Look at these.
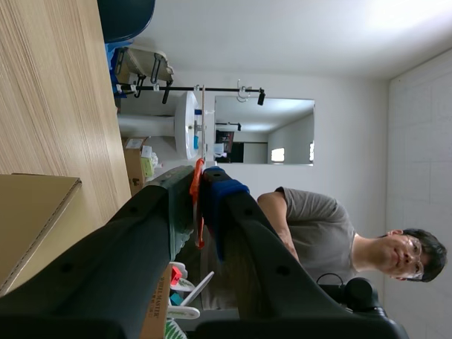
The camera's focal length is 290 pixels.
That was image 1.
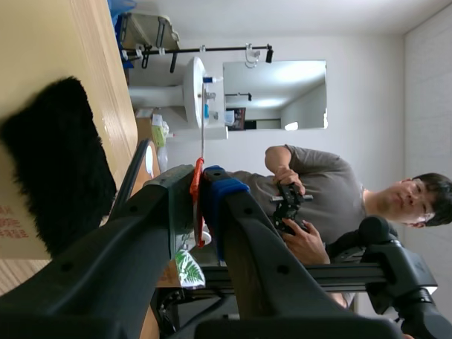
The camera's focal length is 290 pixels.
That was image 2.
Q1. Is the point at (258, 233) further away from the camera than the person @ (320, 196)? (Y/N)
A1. N

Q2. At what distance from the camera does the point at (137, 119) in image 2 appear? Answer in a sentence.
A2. The point at (137, 119) in image 2 is at a depth of 2.02 m.

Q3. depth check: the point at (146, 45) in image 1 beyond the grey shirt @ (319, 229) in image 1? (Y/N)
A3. Y

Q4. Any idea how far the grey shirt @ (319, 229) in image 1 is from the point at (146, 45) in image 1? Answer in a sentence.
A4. Measured in 3D, the distance from the grey shirt @ (319, 229) in image 1 to the point at (146, 45) in image 1 is 1.77 m.

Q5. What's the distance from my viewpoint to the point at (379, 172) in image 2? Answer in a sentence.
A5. The distance from the camera to the point at (379, 172) in image 2 is 2.63 m.

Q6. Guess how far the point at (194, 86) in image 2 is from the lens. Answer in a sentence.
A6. By my estimate, the point at (194, 86) in image 2 is 2.21 m from the camera.

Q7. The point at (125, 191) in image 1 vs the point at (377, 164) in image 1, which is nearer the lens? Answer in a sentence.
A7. Looking at the point at (125, 191) in image 1 and the point at (377, 164) in image 1, what sits nearer the lens is the point at (125, 191) in image 1.

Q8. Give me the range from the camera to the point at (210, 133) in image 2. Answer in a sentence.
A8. The point at (210, 133) in image 2 is at a depth of 2.33 m.

